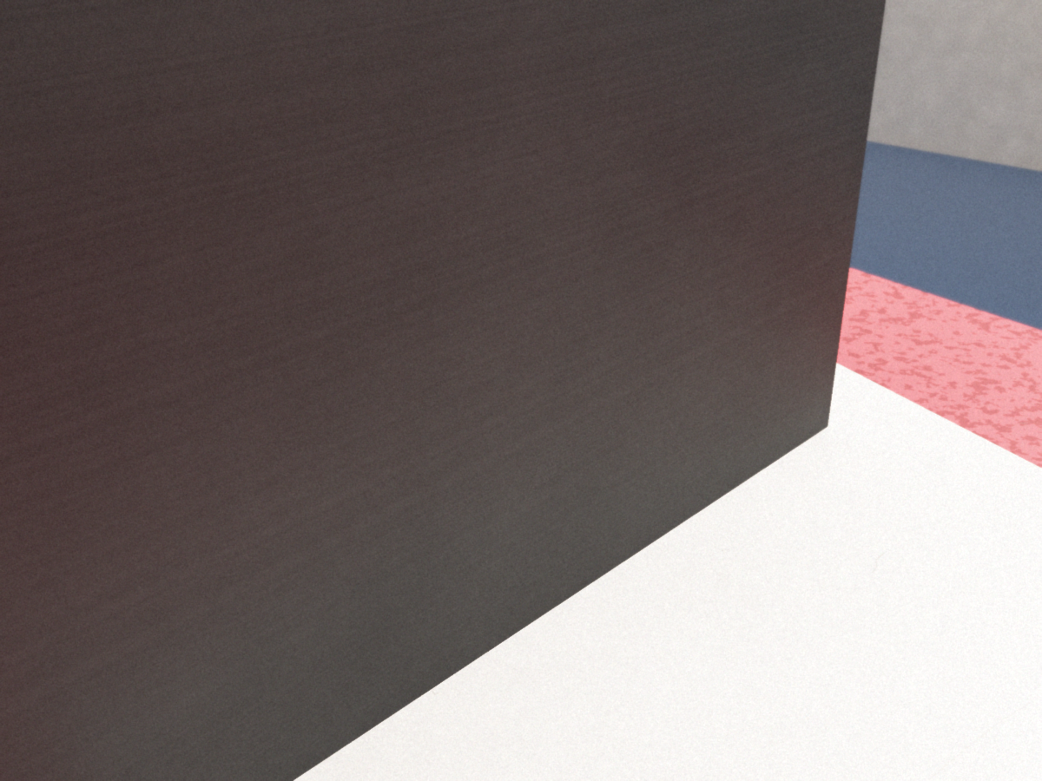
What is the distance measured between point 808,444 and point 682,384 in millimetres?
83

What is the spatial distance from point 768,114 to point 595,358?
0.081 metres

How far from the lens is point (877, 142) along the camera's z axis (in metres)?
3.906

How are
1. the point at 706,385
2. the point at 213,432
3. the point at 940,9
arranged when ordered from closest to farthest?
the point at 213,432
the point at 706,385
the point at 940,9

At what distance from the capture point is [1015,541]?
36.3 cm

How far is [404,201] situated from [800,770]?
141 mm

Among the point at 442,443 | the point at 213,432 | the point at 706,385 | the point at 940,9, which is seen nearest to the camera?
the point at 213,432

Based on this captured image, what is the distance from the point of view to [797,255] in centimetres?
37.2

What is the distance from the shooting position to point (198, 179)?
0.210 m

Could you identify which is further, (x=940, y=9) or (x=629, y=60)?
(x=940, y=9)

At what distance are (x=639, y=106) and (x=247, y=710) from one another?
0.491 ft

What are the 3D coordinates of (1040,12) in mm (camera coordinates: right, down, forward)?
(1357, -987, 3538)

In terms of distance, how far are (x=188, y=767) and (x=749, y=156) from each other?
0.195m

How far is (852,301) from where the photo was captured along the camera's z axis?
525 millimetres

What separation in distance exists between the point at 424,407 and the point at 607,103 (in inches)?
2.98

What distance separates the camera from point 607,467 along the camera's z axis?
329 millimetres

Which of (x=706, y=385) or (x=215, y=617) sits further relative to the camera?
(x=706, y=385)

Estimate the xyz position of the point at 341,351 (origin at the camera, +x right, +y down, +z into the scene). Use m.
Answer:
(-0.033, -0.007, 0.246)

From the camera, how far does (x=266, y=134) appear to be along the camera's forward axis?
0.714 feet

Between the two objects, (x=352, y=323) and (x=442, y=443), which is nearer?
(x=352, y=323)

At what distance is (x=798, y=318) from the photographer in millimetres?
384

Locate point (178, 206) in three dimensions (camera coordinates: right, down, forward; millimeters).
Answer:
(-53, -28, 209)

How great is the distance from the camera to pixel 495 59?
0.254 m
